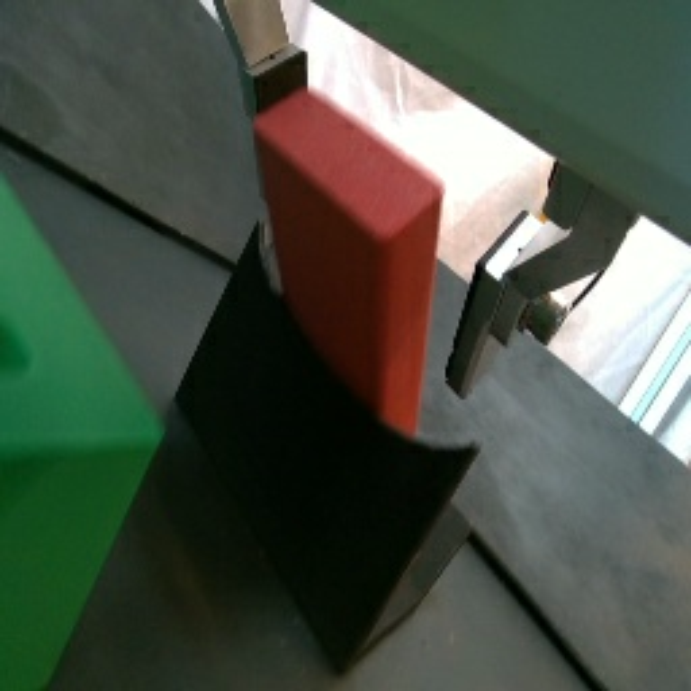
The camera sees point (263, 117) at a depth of 18.2 centimeters.
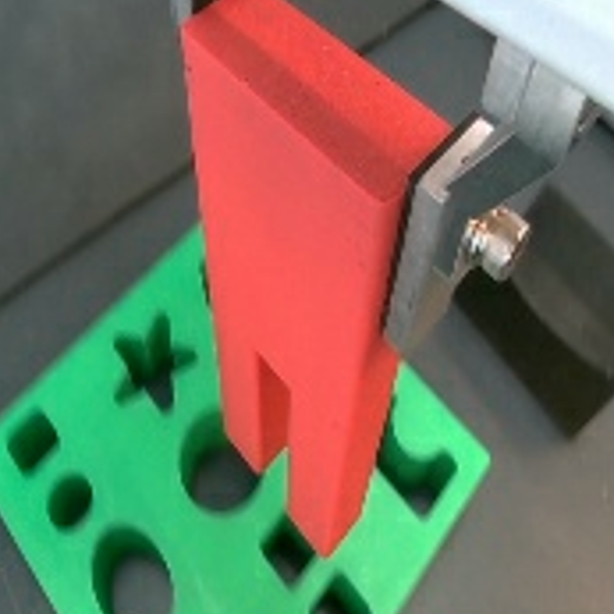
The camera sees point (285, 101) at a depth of 12.6 centimeters.
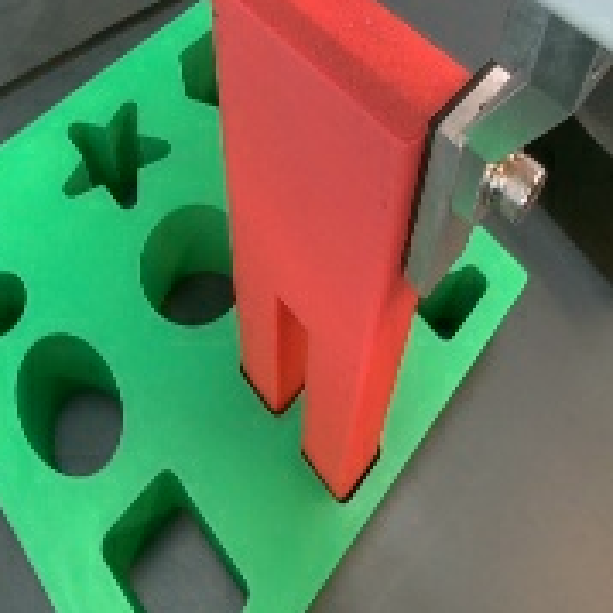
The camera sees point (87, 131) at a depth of 28.4 centimeters.
